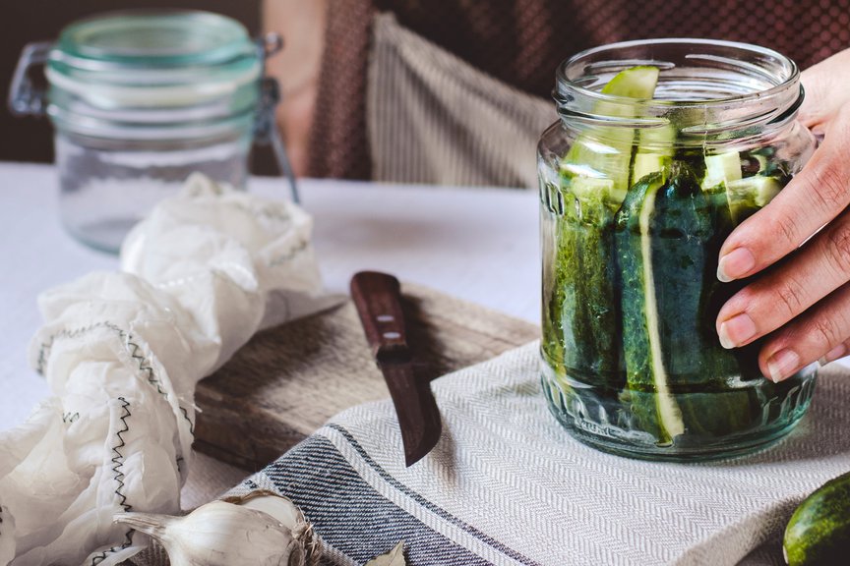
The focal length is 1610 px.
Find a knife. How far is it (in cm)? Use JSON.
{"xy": [395, 362], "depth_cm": 61.9}
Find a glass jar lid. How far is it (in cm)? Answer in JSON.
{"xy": [152, 58], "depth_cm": 75.1}
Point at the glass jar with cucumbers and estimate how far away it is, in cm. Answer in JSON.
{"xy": [662, 245], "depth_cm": 51.9}
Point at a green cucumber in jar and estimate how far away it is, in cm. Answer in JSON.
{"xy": [591, 244], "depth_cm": 52.8}
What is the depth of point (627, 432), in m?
0.55
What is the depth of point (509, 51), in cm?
93.9
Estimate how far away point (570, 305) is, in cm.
54.4
